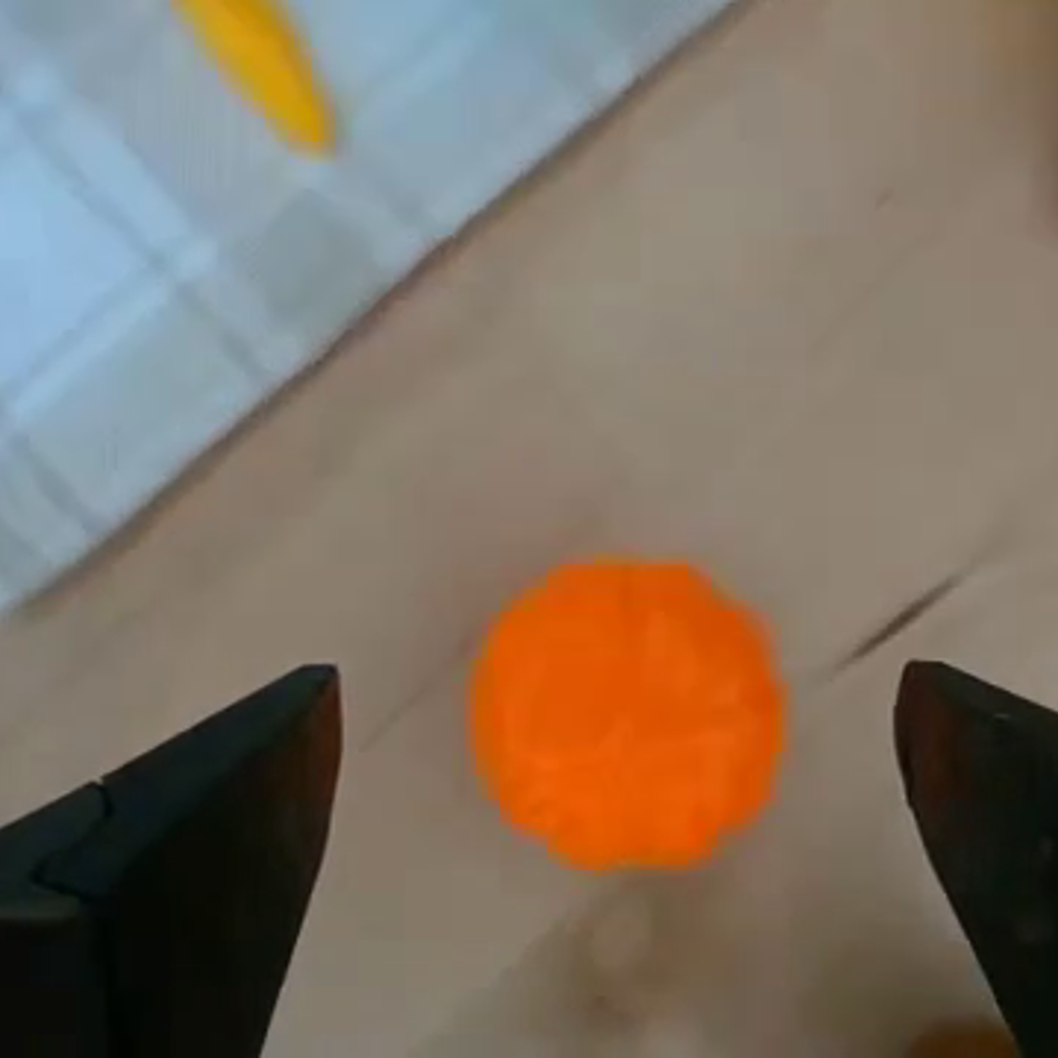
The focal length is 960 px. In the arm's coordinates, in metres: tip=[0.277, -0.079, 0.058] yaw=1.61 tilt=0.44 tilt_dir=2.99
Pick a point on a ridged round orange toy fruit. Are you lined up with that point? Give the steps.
Ridged round orange toy fruit: at (630, 709)
Spot straight below the gripper: (562, 686)
Offset right in the picture ~ 0.009 m
Offset up in the picture ~ -0.003 m
Picture right, in the arm's axes = (cos(yaw), sin(yaw)) = (cos(1.61), sin(1.61)) = (-0.039, 0.999)
Picture up, in the arm's axes = (-sin(yaw), cos(yaw)) = (-0.999, -0.039)
Move = offset right * picture right + offset up * picture up = 0.009 * (-0.039, 0.999) + (-0.003) * (-0.999, -0.039) = (0.003, 0.009) m
Goal = tip + move = (0.277, -0.079) + (0.003, 0.009) = (0.280, -0.070) m
Distance to move = sqrt(0.003**2 + 0.009**2) = 0.009 m
Lined up (within 0.02 m)? 0.009 < 0.02, so yes
